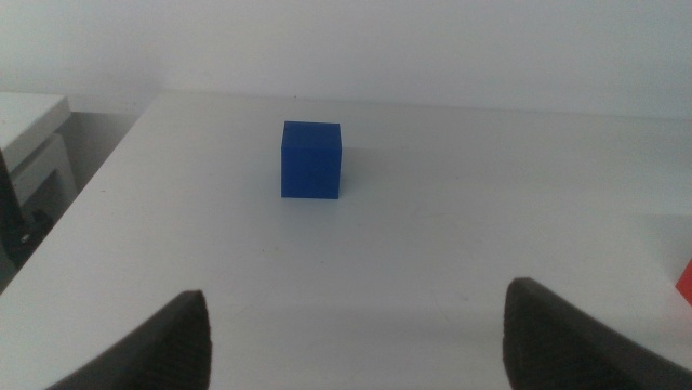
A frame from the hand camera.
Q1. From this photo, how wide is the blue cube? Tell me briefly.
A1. Best guess: 49 mm.

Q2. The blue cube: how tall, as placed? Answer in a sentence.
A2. It's 53 mm tall.

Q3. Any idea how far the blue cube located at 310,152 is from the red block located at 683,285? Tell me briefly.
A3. Close to 297 mm.

